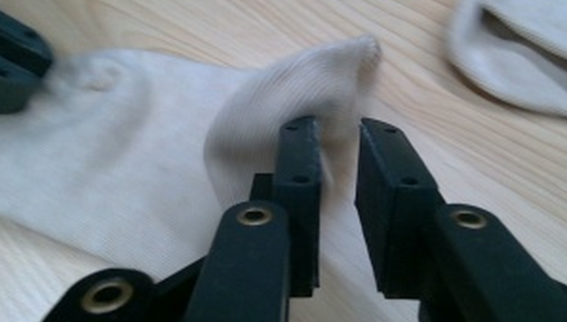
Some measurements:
<question>Which one's further back, point (252, 140) or point (177, 174)?</question>
<answer>point (177, 174)</answer>
<question>Can you measure point (252, 140) to point (136, 206)?</question>
<answer>2.2 inches</answer>
<question>Seen from the camera, which is farther off, point (276, 84) or point (109, 229)?</question>
<answer>point (109, 229)</answer>
<question>How far off is point (136, 206) from whoever took this picture?</question>
<answer>5.2 inches</answer>
<question>So is point (427, 309) further from the camera than 4 inches, would you say? (Y/N)</question>
<answer>N</answer>
<question>What's the z-distance of point (442, 120) from the camera?</question>
<answer>6.1 inches</answer>
